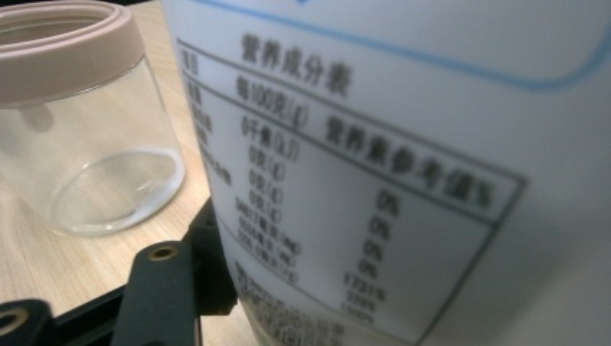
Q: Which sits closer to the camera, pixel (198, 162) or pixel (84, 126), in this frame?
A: pixel (84, 126)
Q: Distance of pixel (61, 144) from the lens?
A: 126 millimetres
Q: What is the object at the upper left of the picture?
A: A clear jar with a pinkish rim
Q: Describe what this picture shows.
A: A white package with a Chinese nutrition table fills the right side, with an open clear jar on a light wooden surface at left and black gripper parts at the bottom.
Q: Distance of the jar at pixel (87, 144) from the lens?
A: 132 millimetres
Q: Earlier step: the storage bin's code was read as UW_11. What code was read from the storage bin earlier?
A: UW_11
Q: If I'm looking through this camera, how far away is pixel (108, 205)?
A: 150 millimetres
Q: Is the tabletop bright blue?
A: No, it's light wood-coloured
